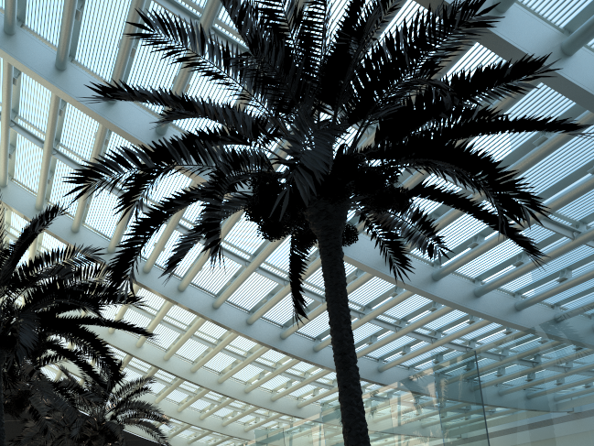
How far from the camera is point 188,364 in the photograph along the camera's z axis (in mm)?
25552

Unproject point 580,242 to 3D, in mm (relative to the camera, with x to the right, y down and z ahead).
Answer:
(4564, 320, 13075)

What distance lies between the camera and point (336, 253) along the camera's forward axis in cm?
838

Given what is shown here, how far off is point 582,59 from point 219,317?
1221 centimetres

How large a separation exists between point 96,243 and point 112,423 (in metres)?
7.24

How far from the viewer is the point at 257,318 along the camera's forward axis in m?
19.7

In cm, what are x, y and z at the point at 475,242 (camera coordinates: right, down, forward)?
(312, 35, 1420)

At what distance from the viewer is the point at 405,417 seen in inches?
360

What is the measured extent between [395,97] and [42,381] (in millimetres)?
11553

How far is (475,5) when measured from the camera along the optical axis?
730 cm

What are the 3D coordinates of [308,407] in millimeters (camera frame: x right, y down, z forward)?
(408, 6196, 26485)

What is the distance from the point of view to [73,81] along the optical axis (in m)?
14.2

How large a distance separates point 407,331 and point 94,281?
26.6 feet

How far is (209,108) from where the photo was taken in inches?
320

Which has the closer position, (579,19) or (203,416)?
(579,19)

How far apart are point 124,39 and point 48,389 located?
7.40 meters

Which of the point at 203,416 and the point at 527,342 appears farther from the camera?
the point at 203,416

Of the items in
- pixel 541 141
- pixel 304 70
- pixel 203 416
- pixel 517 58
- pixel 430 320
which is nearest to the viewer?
pixel 304 70

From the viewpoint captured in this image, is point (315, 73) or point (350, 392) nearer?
point (350, 392)

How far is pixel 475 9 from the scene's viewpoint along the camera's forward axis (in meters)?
7.25

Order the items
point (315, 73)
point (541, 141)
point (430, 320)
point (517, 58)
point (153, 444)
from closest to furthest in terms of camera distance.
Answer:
point (315, 73)
point (517, 58)
point (541, 141)
point (430, 320)
point (153, 444)

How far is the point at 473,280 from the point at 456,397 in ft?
27.8

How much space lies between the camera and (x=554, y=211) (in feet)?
40.9
